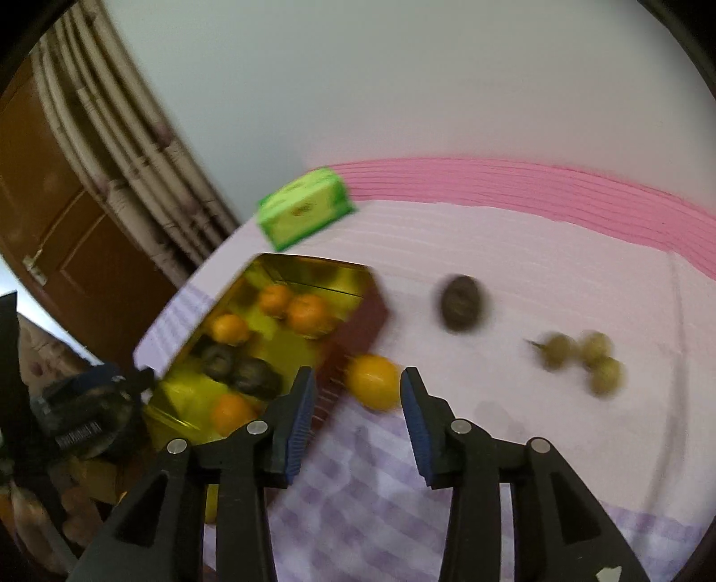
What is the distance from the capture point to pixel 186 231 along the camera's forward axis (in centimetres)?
99.4

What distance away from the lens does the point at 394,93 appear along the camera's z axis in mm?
354

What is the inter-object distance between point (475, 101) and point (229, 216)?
1.118 metres

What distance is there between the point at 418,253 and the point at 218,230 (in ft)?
3.665

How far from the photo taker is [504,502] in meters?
0.110

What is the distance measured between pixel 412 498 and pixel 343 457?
0.185ft

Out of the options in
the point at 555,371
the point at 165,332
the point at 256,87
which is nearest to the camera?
the point at 555,371

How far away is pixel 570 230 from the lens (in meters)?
0.212

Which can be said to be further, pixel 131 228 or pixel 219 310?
pixel 131 228

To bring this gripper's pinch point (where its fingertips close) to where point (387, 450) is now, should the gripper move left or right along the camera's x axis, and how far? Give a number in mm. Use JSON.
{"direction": "right", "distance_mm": 19}

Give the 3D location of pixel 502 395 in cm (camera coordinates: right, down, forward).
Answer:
(9.6, 6.1, 15.6)

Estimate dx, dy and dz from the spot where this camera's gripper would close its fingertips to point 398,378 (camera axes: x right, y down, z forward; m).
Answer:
(0.026, 0.011, 0.041)

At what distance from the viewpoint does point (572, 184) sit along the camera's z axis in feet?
0.818

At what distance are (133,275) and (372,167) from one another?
114.1 centimetres

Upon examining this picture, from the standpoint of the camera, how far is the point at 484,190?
304 millimetres

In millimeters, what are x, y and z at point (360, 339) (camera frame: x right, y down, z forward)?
(4, 26, 203)

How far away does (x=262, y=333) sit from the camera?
0.945ft

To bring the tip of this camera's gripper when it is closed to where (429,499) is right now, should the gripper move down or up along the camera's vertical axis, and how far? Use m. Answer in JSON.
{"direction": "down", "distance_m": 0.080}

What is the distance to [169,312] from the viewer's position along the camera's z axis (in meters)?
0.441

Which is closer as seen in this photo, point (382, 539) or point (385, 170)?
point (382, 539)

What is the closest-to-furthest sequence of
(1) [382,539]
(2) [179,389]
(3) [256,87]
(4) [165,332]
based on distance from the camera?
1. (1) [382,539]
2. (2) [179,389]
3. (4) [165,332]
4. (3) [256,87]

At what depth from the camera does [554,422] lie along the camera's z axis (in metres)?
0.129

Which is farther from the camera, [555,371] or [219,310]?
[219,310]

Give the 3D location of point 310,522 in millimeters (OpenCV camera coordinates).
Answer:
(-31, 149, 143)

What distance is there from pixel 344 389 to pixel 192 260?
3.697 ft

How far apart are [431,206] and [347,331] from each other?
0.216 m

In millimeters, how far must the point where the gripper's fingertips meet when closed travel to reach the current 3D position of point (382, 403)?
50
